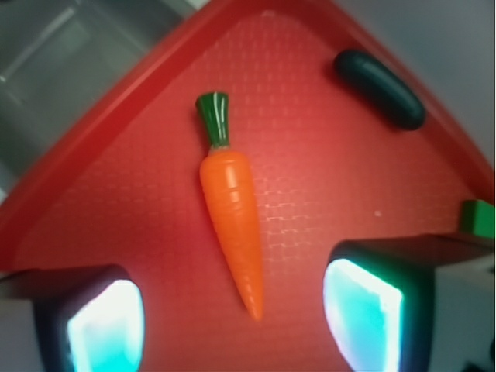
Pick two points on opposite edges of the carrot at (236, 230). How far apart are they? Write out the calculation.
Physical size ≈ 12.2 cm
Edge pixels: (209, 93), (254, 318)
Size in the image = √((254 − 209)² + (318 − 93)²) = 229 px
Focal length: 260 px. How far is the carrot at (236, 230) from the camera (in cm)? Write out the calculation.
Depth = focal length × physical size ÷ size in the image = 260 × 12.2 ÷ 229 = 13.9 cm
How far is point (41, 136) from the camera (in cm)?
14.9
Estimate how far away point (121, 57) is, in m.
0.159
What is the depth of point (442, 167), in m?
0.171
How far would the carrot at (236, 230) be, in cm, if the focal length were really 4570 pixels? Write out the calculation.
Depth = focal length × physical size ÷ size in the image = 4570 × 12.2 ÷ 229 = 243.5 cm
